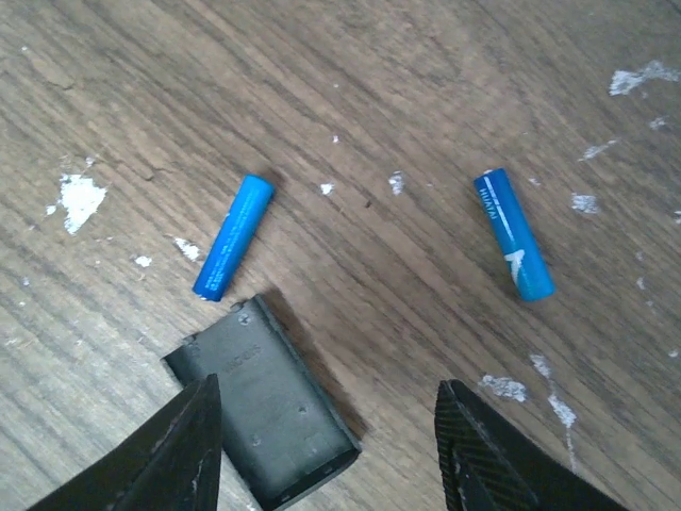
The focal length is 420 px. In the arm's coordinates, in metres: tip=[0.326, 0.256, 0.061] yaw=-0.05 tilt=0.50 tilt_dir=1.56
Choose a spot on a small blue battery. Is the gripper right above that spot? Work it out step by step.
Small blue battery: pixel (528, 268)
Where the gripper would land: (348, 365)
Error right in the picture ≈ 0.056 m
Error up in the picture ≈ 0.033 m
Picture right, in the arm's axes = (cos(yaw), sin(yaw)) = (cos(-0.05), sin(-0.05)) = (0.999, -0.050)
Picture up, in the arm's axes = (-sin(yaw), cos(yaw)) = (0.050, 0.999)
Move = error right * picture right + error up * picture up = 0.056 * (0.999, -0.050) + 0.033 * (0.050, 0.999) = (0.058, 0.030) m
Goal = tip + move = (0.326, 0.256) + (0.058, 0.030) = (0.384, 0.286) m
Distance to move = sqrt(0.058^2 + 0.030^2) = 0.065 m
Lined up (within 0.02 m)? 0.065 >= 0.02, so no
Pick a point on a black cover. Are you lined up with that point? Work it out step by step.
Black cover: pixel (287, 441)
Where the gripper would land: (348, 365)
Error right in the picture ≈ -0.021 m
Error up in the picture ≈ -0.026 m
Picture right, in the arm's axes = (cos(yaw), sin(yaw)) = (cos(-0.05), sin(-0.05)) = (0.999, -0.050)
Picture up, in the arm's axes = (-sin(yaw), cos(yaw)) = (0.050, 0.999)
Move = error right * picture right + error up * picture up = -0.021 * (0.999, -0.050) + (-0.026) * (0.050, 0.999) = (-0.022, -0.025) m
Goal = tip + move = (0.326, 0.256) + (-0.022, -0.025) = (0.304, 0.231) m
Distance to move = sqrt((-0.022)^2 + (-0.025)^2) = 0.033 m
Lined up (within 0.02 m)? 0.033 >= 0.02, so no
